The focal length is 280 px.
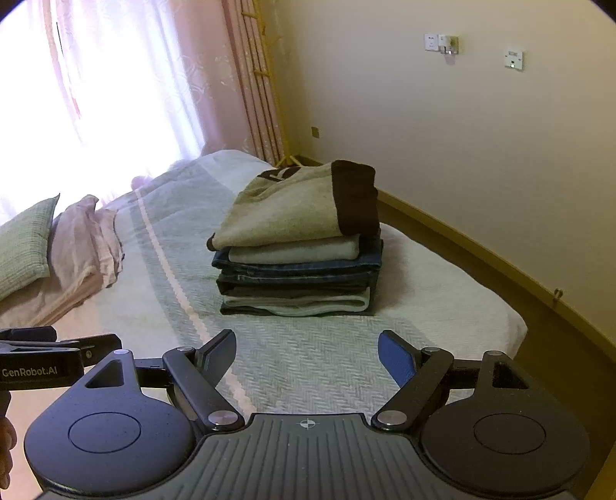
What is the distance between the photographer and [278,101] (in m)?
2.235

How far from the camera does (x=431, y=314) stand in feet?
1.715

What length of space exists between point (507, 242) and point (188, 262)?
1494 millimetres

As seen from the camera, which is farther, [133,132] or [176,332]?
[133,132]

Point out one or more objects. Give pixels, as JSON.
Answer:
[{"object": "dark brown band", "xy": [355, 199]}, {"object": "green pillow", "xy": [23, 246]}]

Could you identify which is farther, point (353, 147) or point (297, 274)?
point (353, 147)

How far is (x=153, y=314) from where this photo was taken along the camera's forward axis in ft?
2.213

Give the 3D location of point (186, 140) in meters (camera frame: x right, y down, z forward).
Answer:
(-0.923, -0.985, 1.946)

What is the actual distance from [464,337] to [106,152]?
88.69 inches

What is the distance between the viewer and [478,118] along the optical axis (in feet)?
3.449

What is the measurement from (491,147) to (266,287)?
4.141 feet

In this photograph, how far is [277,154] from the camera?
8.322 feet

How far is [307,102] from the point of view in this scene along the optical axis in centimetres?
212.3

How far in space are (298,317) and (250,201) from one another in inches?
10.01

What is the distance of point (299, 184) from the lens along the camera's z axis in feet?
1.732

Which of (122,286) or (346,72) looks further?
(346,72)

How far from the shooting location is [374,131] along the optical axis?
172.2 centimetres

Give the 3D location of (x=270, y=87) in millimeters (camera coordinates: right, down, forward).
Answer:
(-300, -1534, 2093)
